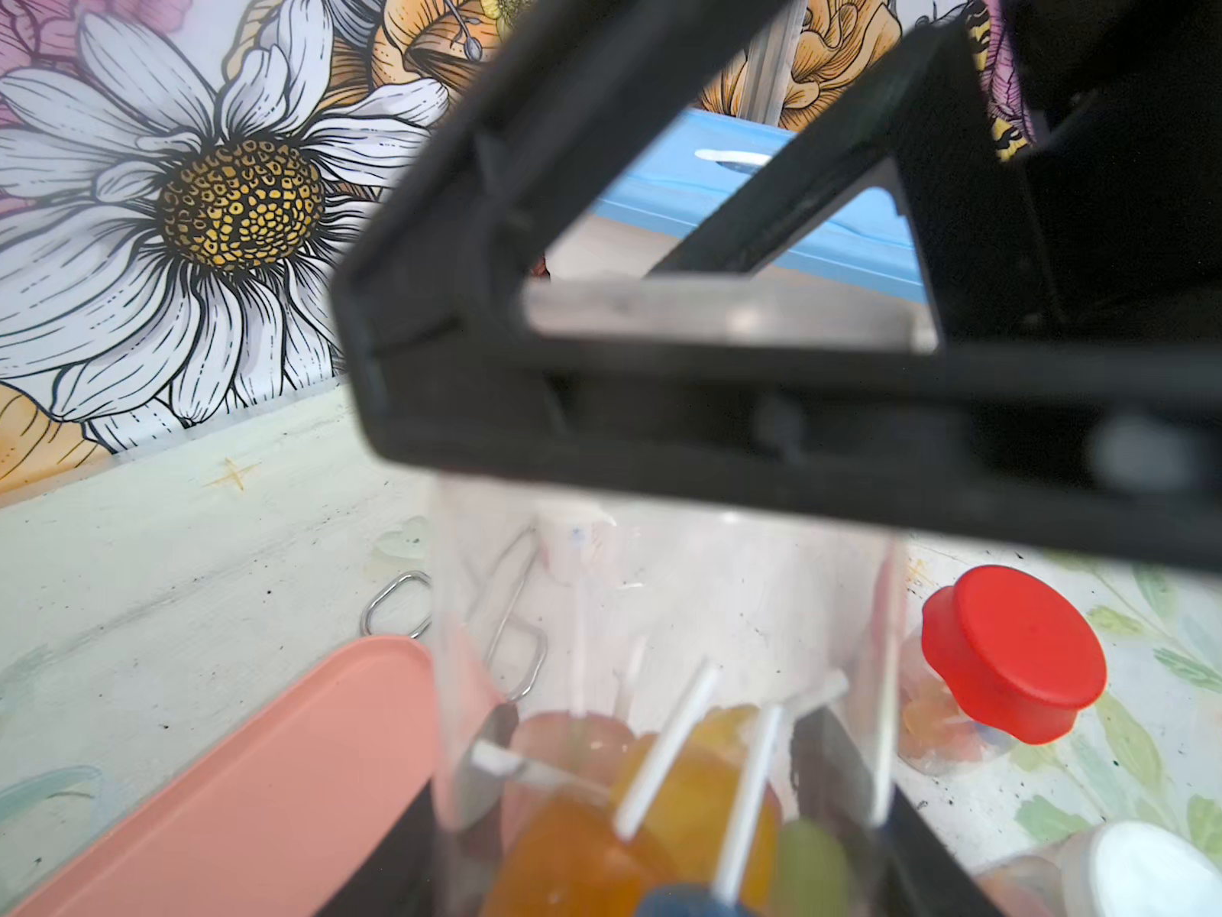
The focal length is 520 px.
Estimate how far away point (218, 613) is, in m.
0.301
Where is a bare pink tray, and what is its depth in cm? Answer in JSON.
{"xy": [261, 829], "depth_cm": 23.3}
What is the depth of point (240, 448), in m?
0.386
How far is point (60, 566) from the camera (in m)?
0.308
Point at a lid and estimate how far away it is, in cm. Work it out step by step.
Position in the image: (1010, 644)
Edges: (954, 696), (1076, 609)
Size in pixels = √((1076 - 954)² + (696 - 609)²) = 150 px
Real size ≈ 7.2 cm
Depth = focal length · real size / size in pixels = 520 · 7.2 / 150 = 25.0 cm
